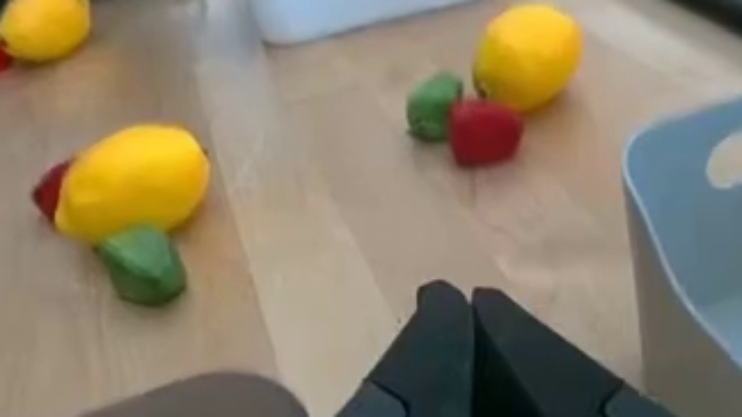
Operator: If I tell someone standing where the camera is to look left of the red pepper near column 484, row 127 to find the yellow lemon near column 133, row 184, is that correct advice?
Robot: yes
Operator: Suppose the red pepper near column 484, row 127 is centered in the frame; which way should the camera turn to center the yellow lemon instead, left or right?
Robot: left
